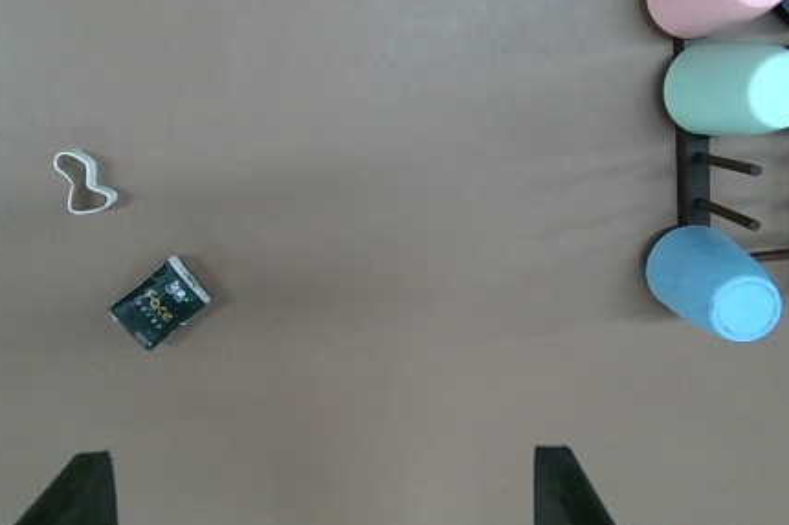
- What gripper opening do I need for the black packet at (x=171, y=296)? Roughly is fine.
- It measures about 0.05 metres.
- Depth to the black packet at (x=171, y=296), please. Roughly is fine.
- Around 0.64 metres.
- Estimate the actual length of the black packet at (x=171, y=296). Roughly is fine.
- I make the black packet at (x=171, y=296) about 0.08 metres.
